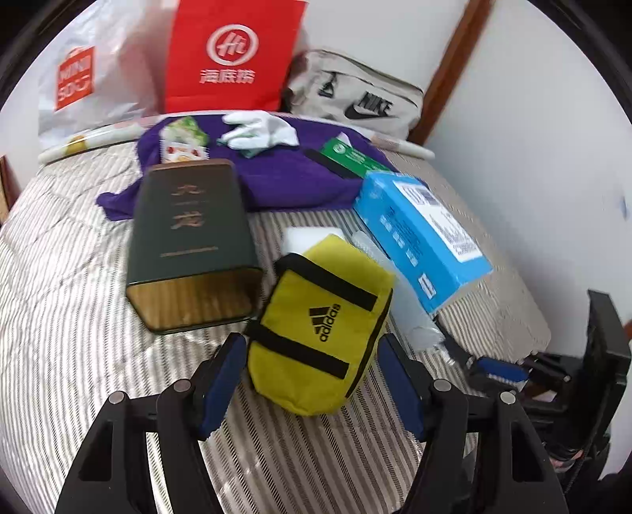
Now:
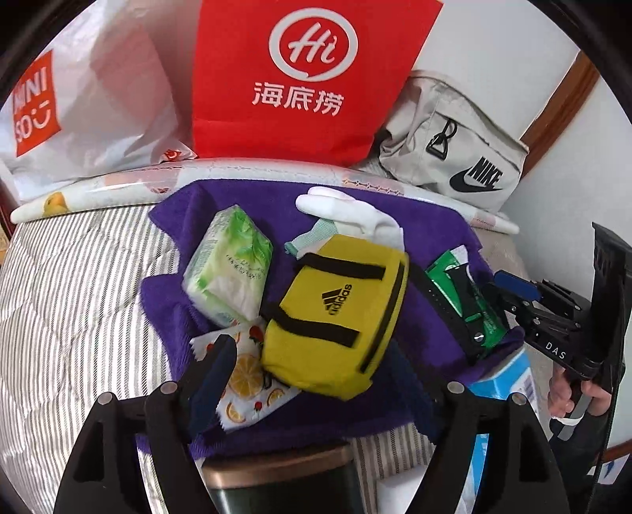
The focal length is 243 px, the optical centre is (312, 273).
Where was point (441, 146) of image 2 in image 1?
[329, 90]
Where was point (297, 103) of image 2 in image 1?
[226, 79]
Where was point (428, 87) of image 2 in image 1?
[313, 56]
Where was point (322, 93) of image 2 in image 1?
[240, 71]
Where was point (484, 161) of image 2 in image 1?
[369, 95]
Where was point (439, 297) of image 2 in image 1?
[330, 163]
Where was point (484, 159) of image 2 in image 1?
[369, 93]
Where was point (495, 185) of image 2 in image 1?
[388, 113]
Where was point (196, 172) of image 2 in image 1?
[169, 116]
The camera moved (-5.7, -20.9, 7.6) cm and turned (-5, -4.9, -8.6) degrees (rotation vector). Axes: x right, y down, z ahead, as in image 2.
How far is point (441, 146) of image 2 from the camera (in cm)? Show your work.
Same point in image 1: (329, 90)
Lens distortion: too large to triangulate
Estimated depth ≈ 26.7 cm
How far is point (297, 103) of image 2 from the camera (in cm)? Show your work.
Same point in image 1: (226, 79)
Lens distortion: too large to triangulate
Estimated depth ≈ 21.1 cm
